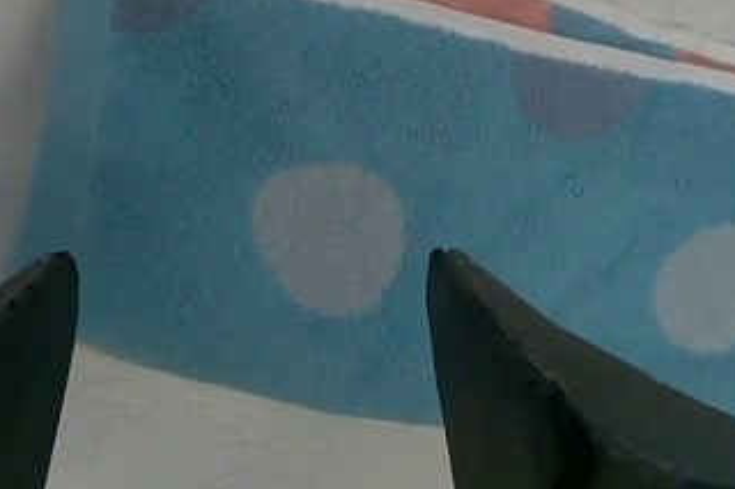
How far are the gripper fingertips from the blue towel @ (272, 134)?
approx. 93mm
